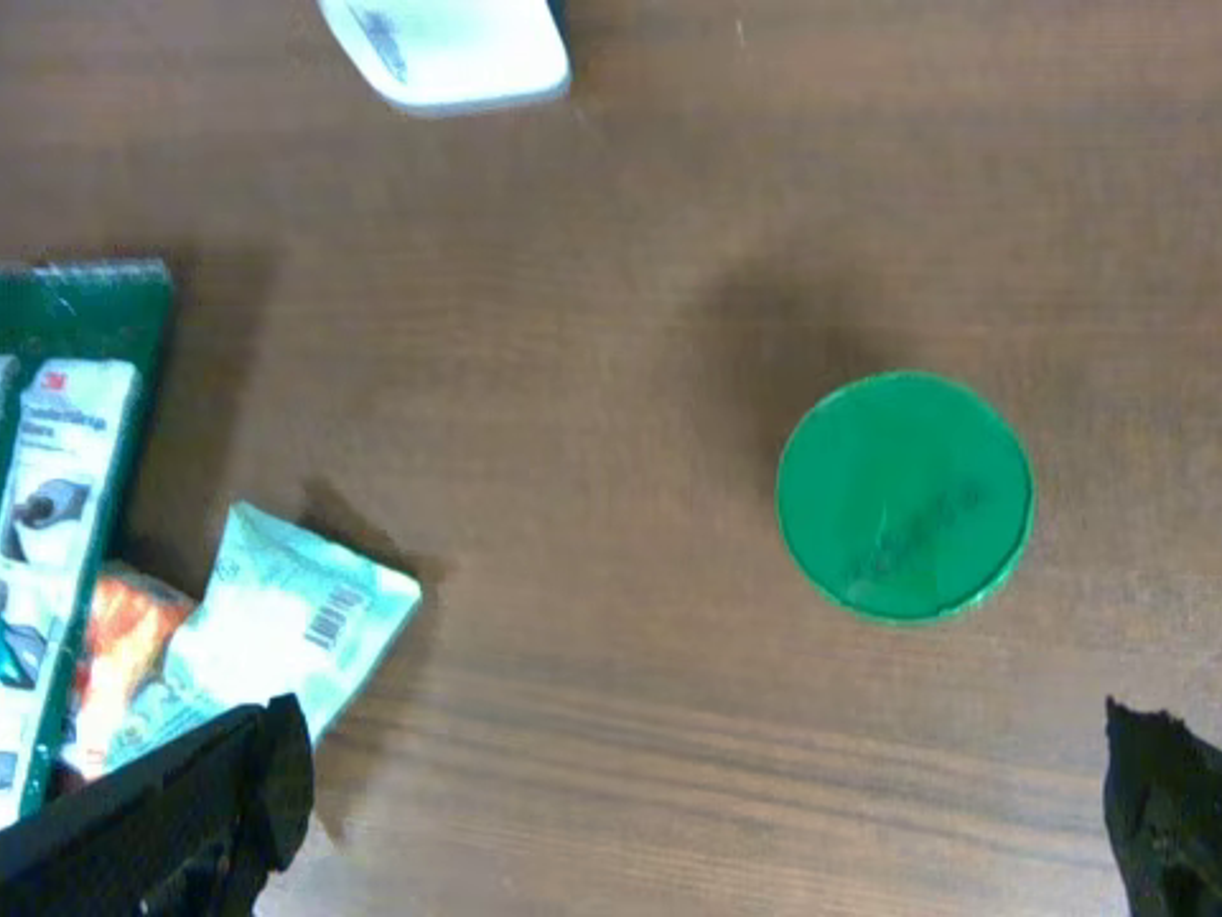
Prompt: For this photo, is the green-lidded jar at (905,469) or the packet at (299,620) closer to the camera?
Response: The green-lidded jar.

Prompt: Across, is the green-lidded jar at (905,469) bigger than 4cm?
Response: Yes.

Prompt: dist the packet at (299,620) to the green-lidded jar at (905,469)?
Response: 23.0cm.

